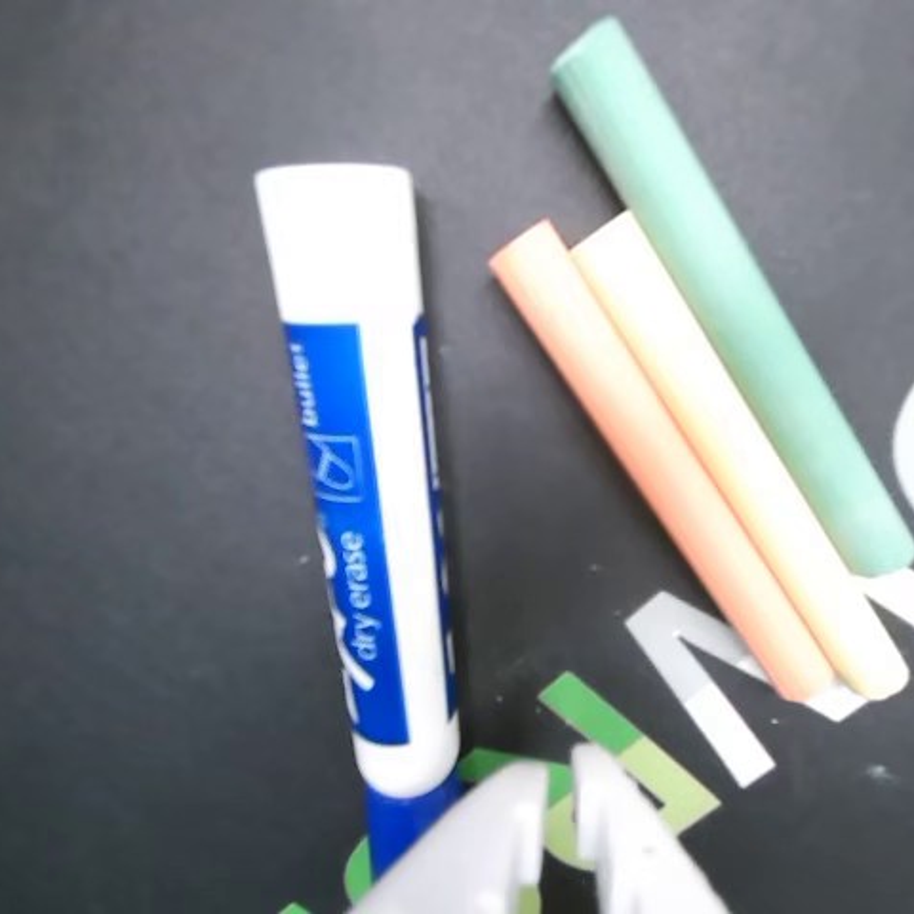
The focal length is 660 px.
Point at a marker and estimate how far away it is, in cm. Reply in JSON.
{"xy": [337, 219], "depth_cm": 7.6}
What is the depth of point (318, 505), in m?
0.091
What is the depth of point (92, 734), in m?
0.127
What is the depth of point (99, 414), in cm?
10.5
